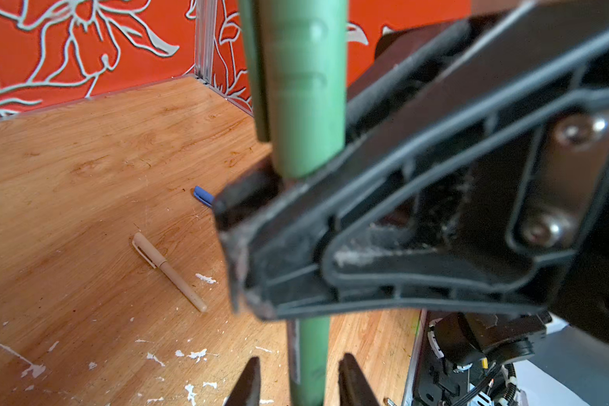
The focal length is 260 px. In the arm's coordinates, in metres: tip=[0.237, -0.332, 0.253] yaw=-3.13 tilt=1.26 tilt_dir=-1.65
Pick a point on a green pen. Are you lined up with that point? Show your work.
Green pen: at (294, 27)
Where the gripper would land if lowered straight down: (294, 370)
Gap right in the picture ≈ -0.027 m
Gap up in the picture ≈ 0.013 m
Picture right, in the arm's axes = (cos(yaw), sin(yaw)) = (cos(-3.13), sin(-3.13)) = (-1.000, -0.012)
Picture up, in the arm's axes = (-sin(yaw), cos(yaw)) = (0.012, -1.000)
Move = gap right · picture right + gap up · picture up = -0.027 · (-1.000, -0.012) + 0.013 · (0.012, -1.000) = (0.027, -0.013) m
Goal = tip + move = (0.237, -0.332) + (0.027, -0.013) = (0.264, -0.345) m
Length of the move = √(0.027² + (-0.013)²) = 0.030 m
Lined up (within 0.02 m)? 0.030 ≥ 0.02, so no
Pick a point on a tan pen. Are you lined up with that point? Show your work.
Tan pen: at (145, 249)
Where the gripper would land if lowered straight down: (294, 370)
Gap right in the picture ≈ -0.138 m
Gap up in the picture ≈ 0.191 m
Picture right, in the arm's axes = (cos(yaw), sin(yaw)) = (cos(-3.13), sin(-3.13)) = (-1.000, -0.012)
Picture up, in the arm's axes = (-sin(yaw), cos(yaw)) = (0.012, -1.000)
Move = gap right · picture right + gap up · picture up = -0.138 · (-1.000, -0.012) + 0.191 · (0.012, -1.000) = (0.140, -0.189) m
Goal = tip + move = (0.237, -0.332) + (0.140, -0.189) = (0.377, -0.521) m
Length of the move = √(0.140² + (-0.189)²) = 0.235 m
Lined up (within 0.02 m)? 0.235 ≥ 0.02, so no
